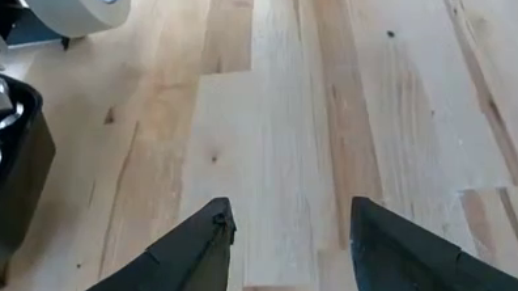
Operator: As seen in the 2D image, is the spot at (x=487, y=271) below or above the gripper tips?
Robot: In the 2D image, the spot at (x=487, y=271) is below the gripper tips.
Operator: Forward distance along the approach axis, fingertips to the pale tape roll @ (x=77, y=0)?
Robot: To be level with the pale tape roll @ (x=77, y=0), the gripper must still advance 214 millimeters.
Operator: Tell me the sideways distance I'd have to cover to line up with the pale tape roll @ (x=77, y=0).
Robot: The TCP must translate sideways to align with the pale tape roll @ (x=77, y=0), by 136 millimeters left.
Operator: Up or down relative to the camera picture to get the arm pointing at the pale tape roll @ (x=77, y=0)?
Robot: For the fingers to point right at the pale tape roll @ (x=77, y=0), the wrist-cam view says move up.
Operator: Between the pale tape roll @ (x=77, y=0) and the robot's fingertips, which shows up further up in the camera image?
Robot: In the camera image, the pale tape roll @ (x=77, y=0) appears further up.
